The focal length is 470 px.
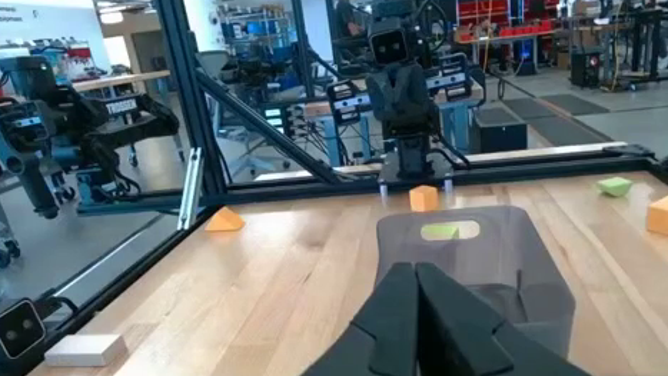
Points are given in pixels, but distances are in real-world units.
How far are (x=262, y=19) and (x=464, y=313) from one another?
434.8 cm

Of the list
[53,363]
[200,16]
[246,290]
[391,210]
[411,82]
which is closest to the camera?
[53,363]

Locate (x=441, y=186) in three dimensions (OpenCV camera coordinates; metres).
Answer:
(0.179, -0.002, 0.758)

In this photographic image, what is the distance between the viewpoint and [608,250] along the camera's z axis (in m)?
0.480

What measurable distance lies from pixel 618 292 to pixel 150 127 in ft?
3.047

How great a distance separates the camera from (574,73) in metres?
4.931

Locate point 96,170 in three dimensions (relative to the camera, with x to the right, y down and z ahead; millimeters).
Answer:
(-441, -31, 906)

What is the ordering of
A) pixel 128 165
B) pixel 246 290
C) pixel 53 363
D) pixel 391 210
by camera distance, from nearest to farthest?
pixel 53 363 < pixel 246 290 < pixel 391 210 < pixel 128 165

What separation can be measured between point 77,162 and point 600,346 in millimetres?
862

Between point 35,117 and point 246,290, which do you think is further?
point 35,117

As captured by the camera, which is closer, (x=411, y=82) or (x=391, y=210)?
(x=411, y=82)

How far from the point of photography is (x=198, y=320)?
19.07 inches

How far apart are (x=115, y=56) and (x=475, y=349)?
15.810 feet

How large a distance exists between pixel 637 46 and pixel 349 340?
18.417ft

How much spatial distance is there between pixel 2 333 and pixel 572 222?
626 mm

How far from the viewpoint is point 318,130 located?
2.082 metres

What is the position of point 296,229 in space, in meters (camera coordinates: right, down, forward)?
(-0.053, 0.062, 0.689)

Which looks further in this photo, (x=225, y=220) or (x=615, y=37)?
(x=615, y=37)

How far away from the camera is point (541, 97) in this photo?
189.67 inches

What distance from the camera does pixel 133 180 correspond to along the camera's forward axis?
98.9cm

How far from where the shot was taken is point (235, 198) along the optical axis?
2.830 ft

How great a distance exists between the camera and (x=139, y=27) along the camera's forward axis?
429.4 cm

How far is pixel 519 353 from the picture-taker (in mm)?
61
